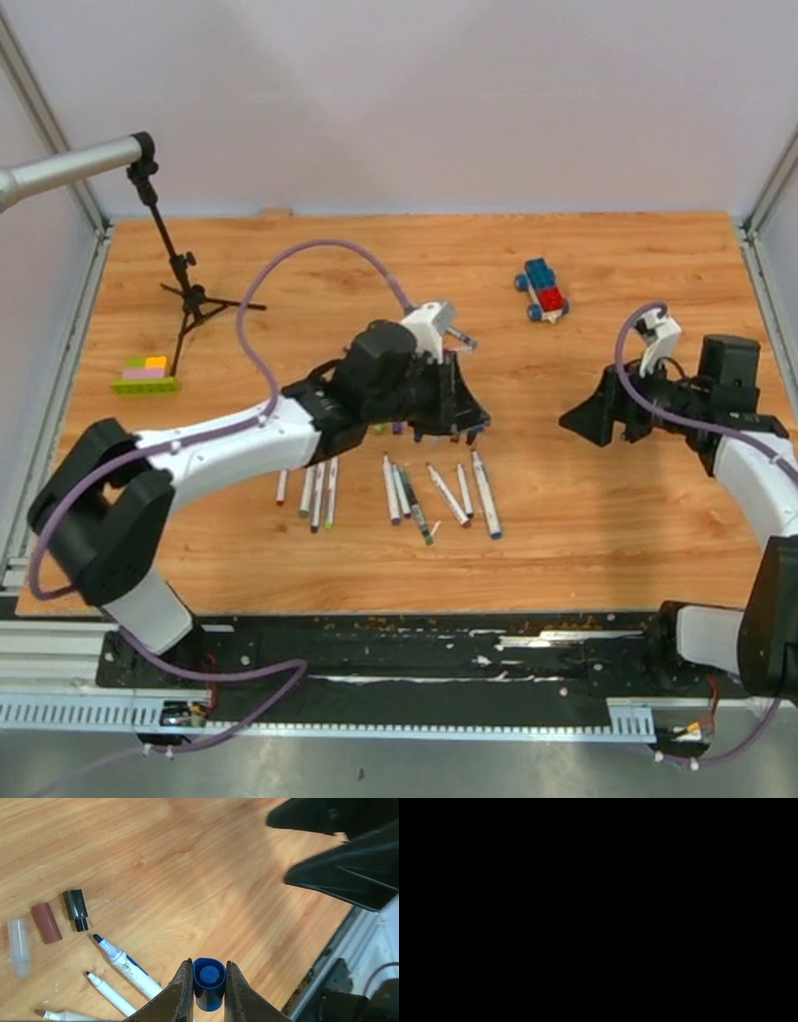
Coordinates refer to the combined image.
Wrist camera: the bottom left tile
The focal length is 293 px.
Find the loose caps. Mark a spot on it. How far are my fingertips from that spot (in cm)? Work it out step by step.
Where the fingertips would meet: at (210, 967), depth ≈ 14.9 cm
Loose caps: at (46, 923), depth ≈ 21.8 cm
Forward = object depth − fingertip depth = 21.8 − 14.9 = 6.9 cm
Right of the fingertips ≈ -12.4 cm
Down from the fingertips ≈ -2.5 cm
Total distance = √(forward² + right² + down²) = √(6.9² + (-12.4)² + (-2.5)²) = 14.4 cm
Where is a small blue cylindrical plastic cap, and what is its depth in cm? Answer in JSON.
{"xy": [209, 984], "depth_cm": 12.6}
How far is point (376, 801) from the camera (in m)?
0.233
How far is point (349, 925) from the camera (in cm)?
55.3
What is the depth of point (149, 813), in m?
0.284
